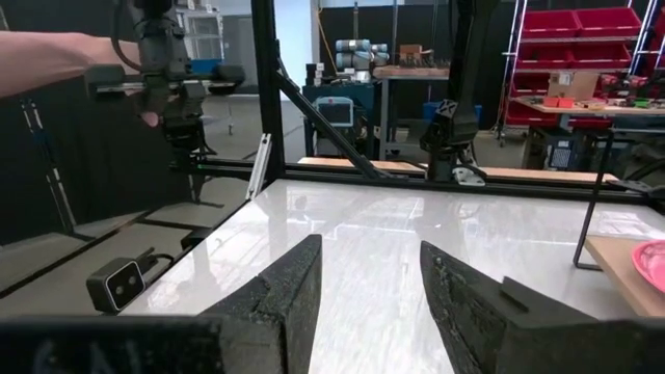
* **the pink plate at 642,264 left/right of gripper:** right
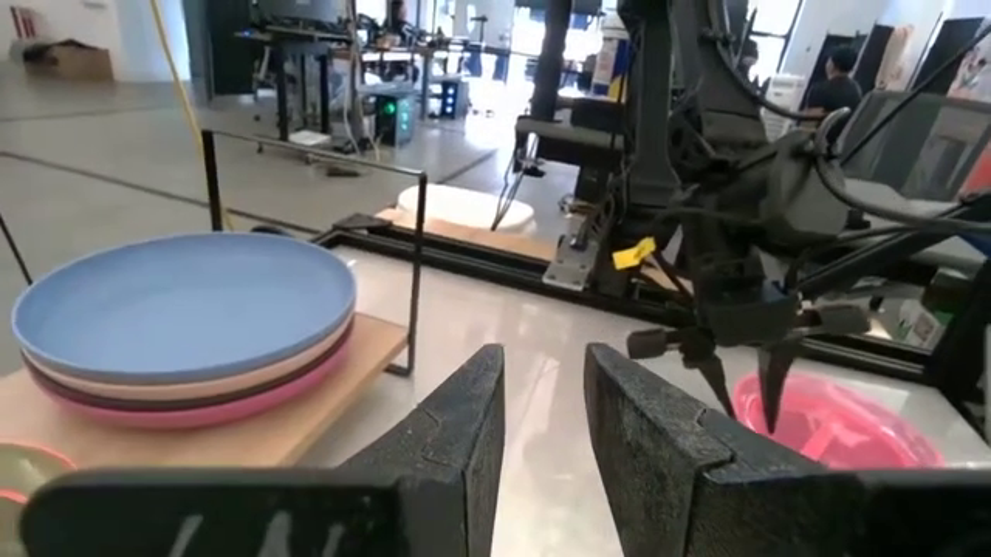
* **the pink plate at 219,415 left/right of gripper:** left
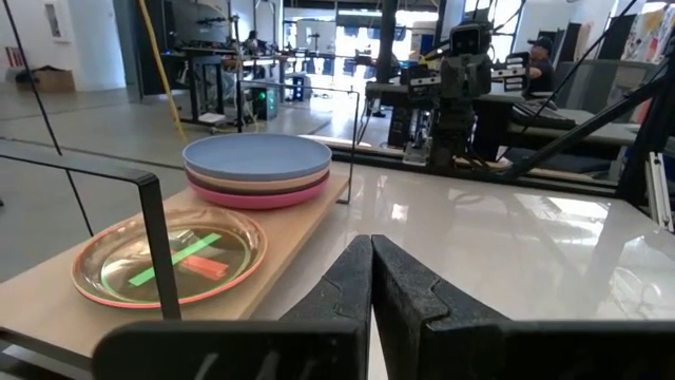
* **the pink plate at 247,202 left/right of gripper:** left
